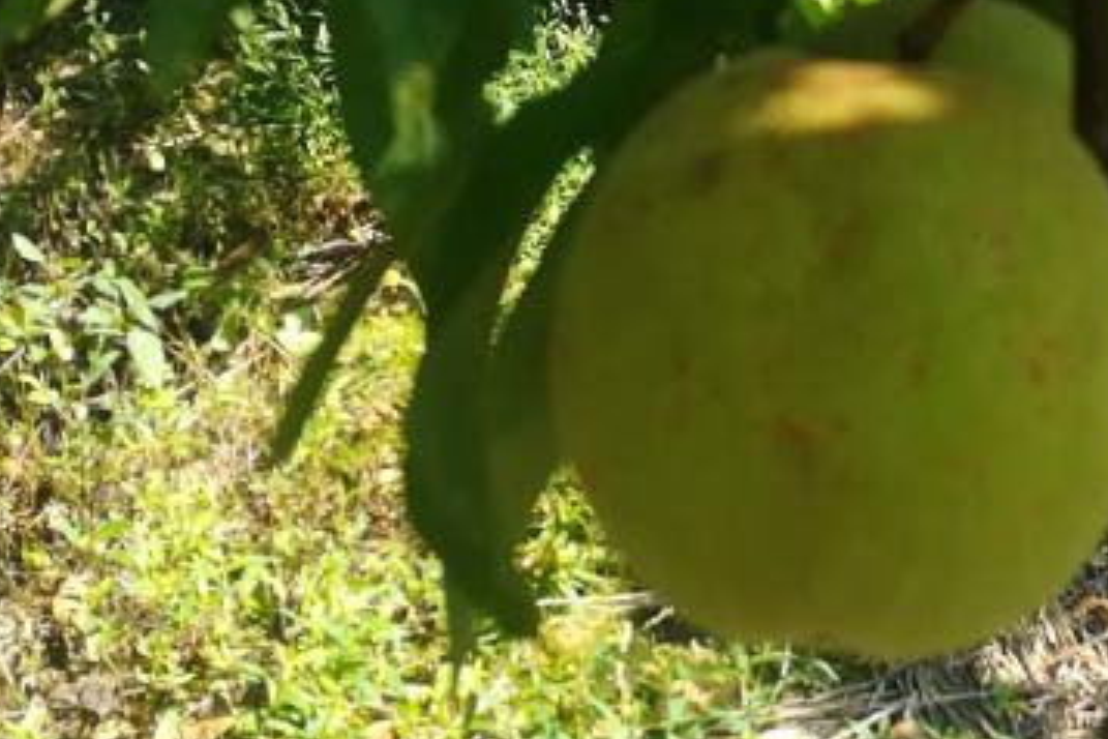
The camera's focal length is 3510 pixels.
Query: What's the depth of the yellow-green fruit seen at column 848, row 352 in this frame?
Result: Roughly 16.2 inches from the viewpoint.
